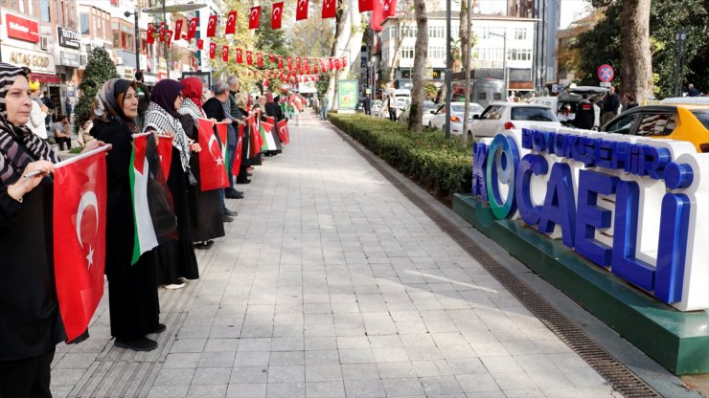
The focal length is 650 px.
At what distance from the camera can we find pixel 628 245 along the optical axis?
4.60m

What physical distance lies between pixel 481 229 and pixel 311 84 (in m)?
72.6

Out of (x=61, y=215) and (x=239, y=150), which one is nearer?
(x=61, y=215)

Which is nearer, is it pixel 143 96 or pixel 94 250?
pixel 94 250

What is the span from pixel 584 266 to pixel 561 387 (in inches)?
67.0

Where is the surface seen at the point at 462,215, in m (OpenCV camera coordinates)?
(1.46, 0.23, 8.88)

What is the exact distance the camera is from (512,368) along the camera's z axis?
4.04 meters

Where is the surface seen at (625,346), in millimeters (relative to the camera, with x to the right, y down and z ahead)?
(1795, 981, 4336)

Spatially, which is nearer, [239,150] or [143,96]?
[143,96]

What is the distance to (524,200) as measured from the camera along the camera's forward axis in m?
6.68

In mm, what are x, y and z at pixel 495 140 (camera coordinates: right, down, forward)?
(1640, -684, 7590)

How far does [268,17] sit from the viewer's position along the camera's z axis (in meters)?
59.2

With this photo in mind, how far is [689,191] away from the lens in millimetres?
4000

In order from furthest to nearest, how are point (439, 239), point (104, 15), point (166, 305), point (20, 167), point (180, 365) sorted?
point (104, 15), point (439, 239), point (166, 305), point (180, 365), point (20, 167)

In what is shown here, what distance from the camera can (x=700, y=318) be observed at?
4012mm

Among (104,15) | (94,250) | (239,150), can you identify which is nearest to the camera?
(94,250)

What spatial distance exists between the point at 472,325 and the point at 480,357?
0.58m

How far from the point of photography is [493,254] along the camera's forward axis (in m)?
6.83

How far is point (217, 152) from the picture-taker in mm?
6734

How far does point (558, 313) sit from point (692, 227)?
1372 millimetres

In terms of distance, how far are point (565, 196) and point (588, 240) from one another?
0.57 metres

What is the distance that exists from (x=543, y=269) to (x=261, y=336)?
2732mm

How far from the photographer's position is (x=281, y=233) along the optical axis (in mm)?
7996
